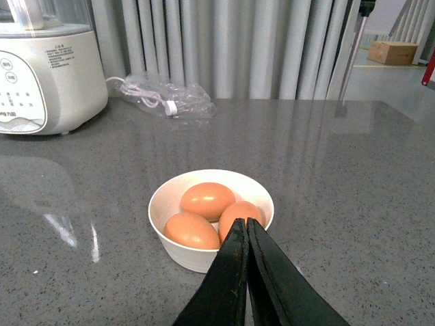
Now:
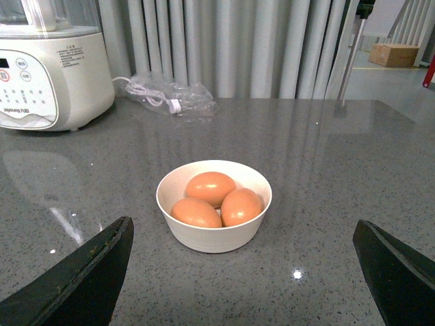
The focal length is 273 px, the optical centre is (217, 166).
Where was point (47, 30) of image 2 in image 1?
[34, 28]
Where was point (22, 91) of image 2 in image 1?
[8, 93]
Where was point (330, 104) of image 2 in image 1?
[331, 105]
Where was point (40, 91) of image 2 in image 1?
[27, 94]
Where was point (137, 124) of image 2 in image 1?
[131, 126]
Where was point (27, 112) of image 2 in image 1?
[14, 115]
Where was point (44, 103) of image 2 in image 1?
[32, 106]
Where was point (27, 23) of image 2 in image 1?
[12, 21]
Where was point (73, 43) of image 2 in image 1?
[62, 42]
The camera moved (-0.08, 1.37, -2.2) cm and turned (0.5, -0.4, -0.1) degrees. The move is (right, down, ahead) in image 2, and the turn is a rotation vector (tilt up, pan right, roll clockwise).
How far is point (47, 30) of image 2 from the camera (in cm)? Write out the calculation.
Match in image 1: (34, 28)
Lens distortion: small
Without the rotation = (34, 28) rotated by (-0.5, 0.4, 0.1) degrees = (38, 31)
Parallax in x = 38 - 47 = -9 px, too small to triangulate
Estimated depth ≈ 43.8 cm
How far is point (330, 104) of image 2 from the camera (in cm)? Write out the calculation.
Match in image 1: (331, 105)
Lens distortion: small
Without the rotation = (331, 105) rotated by (-0.5, 0.4, 0.1) degrees = (333, 108)
Parallax in y = 108 - 104 = 4 px, too small to triangulate
Estimated depth ≈ 67.5 cm
